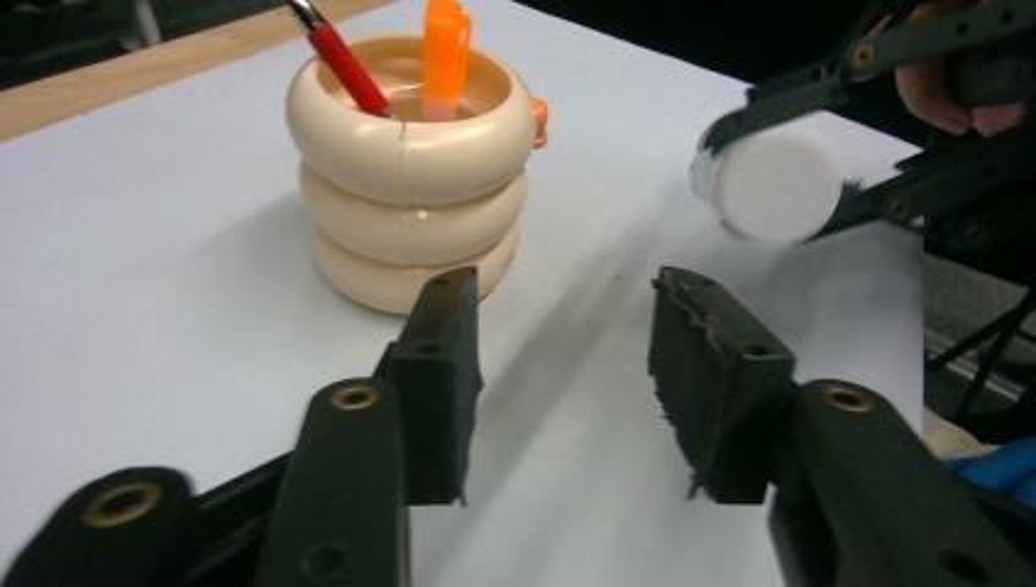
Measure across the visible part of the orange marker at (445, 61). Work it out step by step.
Actual size ~ 1.8 cm
Endpoints: (423, 61), (465, 61)
Size in the image = 465 - 423 = 42 px
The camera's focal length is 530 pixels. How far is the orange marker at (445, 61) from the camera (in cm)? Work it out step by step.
Depth = focal length * actual size / size in the image = 530 * 1.8 / 42 = 22.7 cm
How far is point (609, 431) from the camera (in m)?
0.229
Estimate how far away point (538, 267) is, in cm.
29.3
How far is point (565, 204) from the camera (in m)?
0.337
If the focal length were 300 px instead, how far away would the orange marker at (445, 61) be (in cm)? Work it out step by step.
Depth = focal length * actual size / size in the image = 300 * 1.8 / 42 = 12.9 cm
